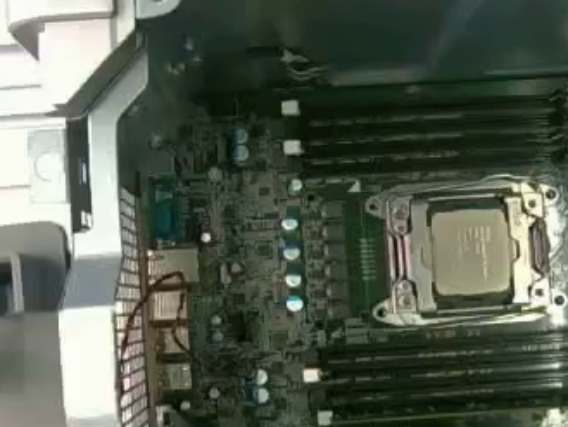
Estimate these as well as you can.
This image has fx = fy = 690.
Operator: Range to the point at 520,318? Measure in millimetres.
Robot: 350
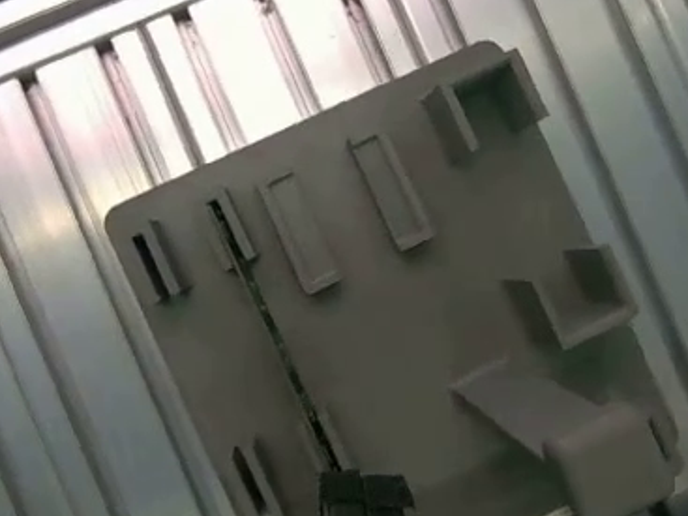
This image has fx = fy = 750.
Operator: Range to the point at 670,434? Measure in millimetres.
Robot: 366
